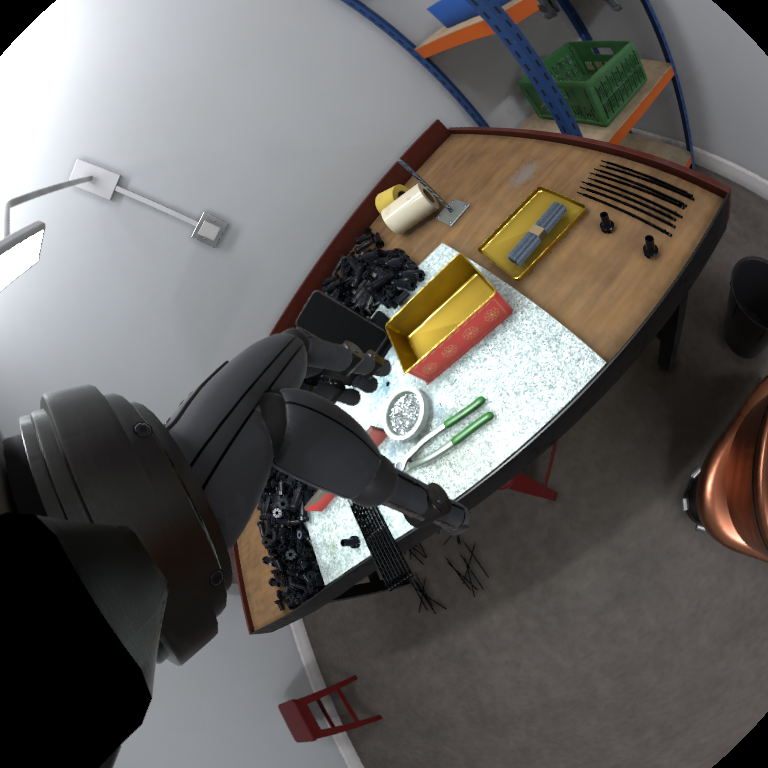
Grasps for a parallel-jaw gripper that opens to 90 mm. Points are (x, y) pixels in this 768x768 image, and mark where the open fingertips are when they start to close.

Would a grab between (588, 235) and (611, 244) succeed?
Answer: No

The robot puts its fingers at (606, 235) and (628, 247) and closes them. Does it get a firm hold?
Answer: No

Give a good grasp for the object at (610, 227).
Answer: [[594, 229], [620, 224]]

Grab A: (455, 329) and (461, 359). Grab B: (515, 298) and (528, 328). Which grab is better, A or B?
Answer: A

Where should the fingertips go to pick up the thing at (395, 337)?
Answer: [[397, 369], [418, 343]]

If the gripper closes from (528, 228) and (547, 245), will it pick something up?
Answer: Yes

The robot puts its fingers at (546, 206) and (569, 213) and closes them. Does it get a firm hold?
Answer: No

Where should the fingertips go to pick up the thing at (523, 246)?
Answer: [[524, 231], [555, 240]]

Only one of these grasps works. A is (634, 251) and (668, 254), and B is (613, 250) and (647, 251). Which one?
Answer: A

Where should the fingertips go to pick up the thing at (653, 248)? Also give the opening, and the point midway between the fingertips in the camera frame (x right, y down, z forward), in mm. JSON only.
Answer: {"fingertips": [[635, 251], [666, 248]], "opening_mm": 49, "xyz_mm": [362, -182, 271]}

